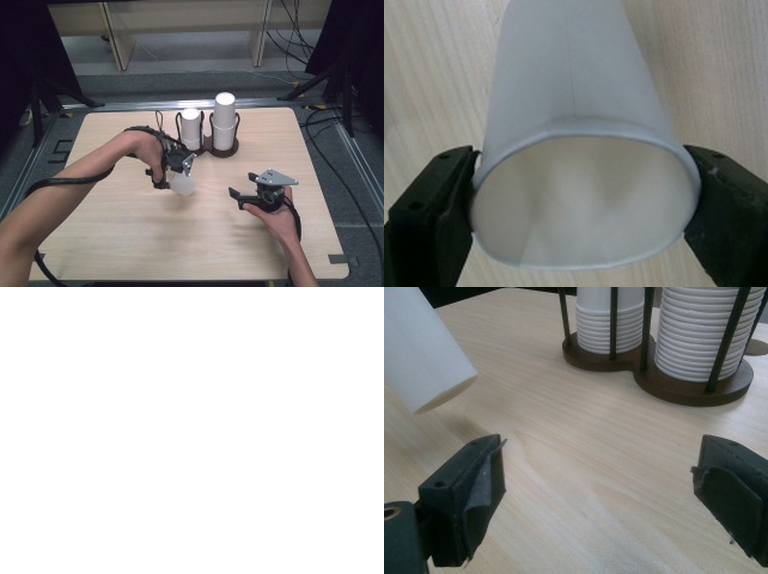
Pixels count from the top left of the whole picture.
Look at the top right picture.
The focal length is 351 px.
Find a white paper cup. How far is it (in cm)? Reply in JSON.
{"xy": [573, 112], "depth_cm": 6.9}
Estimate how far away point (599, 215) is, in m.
0.099
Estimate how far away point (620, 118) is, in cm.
6.9
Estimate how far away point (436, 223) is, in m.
0.067
